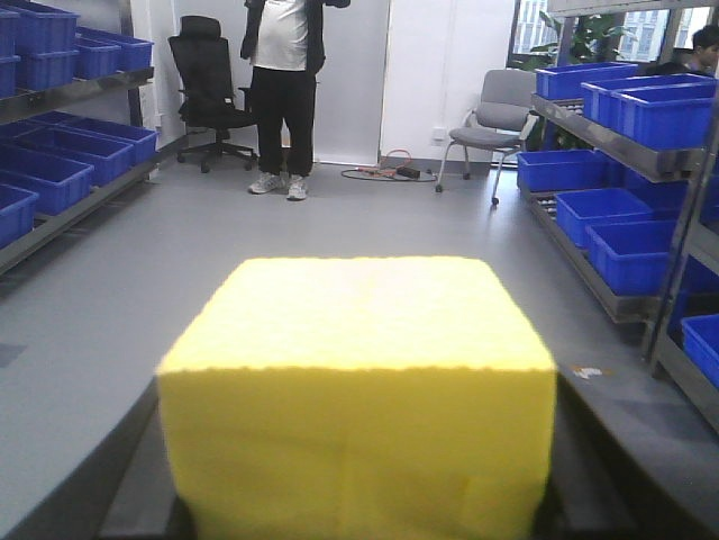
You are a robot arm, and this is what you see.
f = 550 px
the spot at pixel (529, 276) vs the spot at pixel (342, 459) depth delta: 2.57 meters
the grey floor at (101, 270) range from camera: 2.43 meters
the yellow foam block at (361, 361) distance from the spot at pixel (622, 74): 3.35 meters
